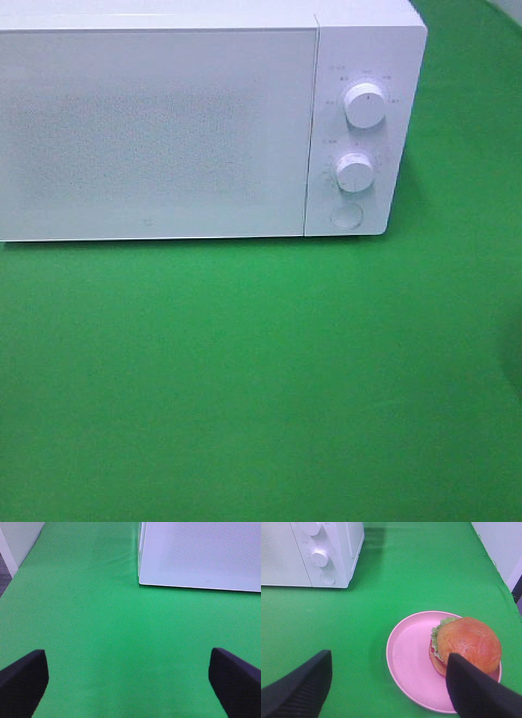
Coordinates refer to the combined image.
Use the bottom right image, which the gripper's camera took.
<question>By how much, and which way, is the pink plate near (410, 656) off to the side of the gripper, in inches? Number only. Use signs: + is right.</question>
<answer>+1.6</answer>
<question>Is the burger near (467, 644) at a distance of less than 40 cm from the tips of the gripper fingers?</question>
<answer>Yes.</answer>
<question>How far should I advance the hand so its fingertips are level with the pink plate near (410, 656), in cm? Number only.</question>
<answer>23.6</answer>
